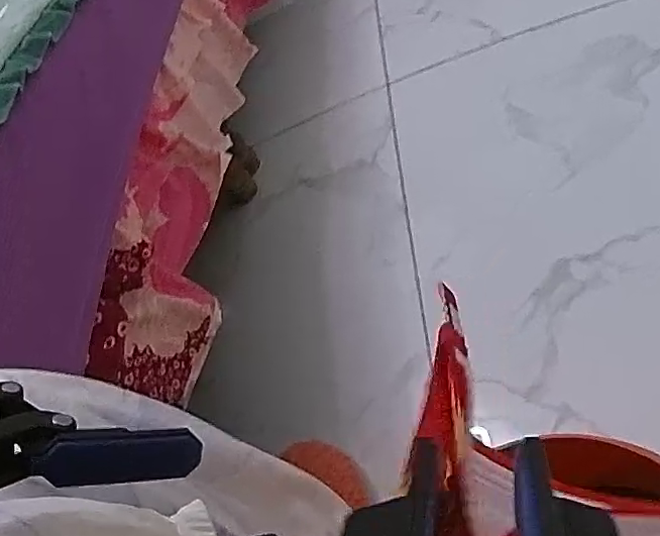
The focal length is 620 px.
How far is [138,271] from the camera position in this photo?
63.4 centimetres

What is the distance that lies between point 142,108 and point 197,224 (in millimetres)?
165

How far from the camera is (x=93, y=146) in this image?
2.071ft

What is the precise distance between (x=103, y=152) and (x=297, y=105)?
1.820ft

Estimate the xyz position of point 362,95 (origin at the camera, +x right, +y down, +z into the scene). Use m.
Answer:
(0.050, -0.299, 1.056)

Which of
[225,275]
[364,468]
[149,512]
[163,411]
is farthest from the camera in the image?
[225,275]

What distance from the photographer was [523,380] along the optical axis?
0.667 meters

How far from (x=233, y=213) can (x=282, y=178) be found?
0.104 metres

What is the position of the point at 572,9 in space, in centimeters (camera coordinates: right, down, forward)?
(38.5, -44.1, 92.3)

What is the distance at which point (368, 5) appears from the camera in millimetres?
1212

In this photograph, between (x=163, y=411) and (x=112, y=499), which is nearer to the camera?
(x=112, y=499)

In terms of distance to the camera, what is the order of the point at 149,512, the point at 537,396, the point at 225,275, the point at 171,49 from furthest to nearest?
the point at 225,275 > the point at 171,49 > the point at 537,396 > the point at 149,512

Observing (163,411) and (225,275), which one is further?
(225,275)

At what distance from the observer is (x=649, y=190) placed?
0.695 metres

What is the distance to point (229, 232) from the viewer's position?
1044 mm

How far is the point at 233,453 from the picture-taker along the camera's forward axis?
1.496 ft

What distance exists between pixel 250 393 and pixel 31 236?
423 mm

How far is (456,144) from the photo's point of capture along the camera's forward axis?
0.890 metres

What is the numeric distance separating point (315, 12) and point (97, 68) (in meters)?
0.748

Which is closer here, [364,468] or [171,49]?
[364,468]

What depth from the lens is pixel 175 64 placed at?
0.830 m

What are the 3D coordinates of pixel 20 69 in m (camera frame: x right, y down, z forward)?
(-0.331, -0.204, 0.570)

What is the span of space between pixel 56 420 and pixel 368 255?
2.284 ft
